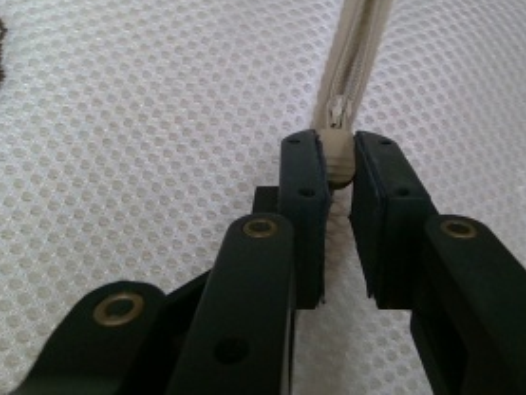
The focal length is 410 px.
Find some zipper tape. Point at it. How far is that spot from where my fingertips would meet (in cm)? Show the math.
Where the fingertips would meet: at (344, 174), depth ≈ 11.2 cm
Zipper tape: at (371, 18), depth ≈ 14.7 cm
Ahead = object depth - fingertip depth = 14.7 - 11.2 = 3.5 cm
Right of the fingertips ≈ 1.3 cm
Down from the fingertips ≈ -5.5 cm
Total distance = √(ahead² + right² + down²) = √(3.5² + 1.3² + (-5.5)²) = 6.6 cm
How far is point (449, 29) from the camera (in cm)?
15.2
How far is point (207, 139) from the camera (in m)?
0.127
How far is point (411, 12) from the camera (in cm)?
15.2
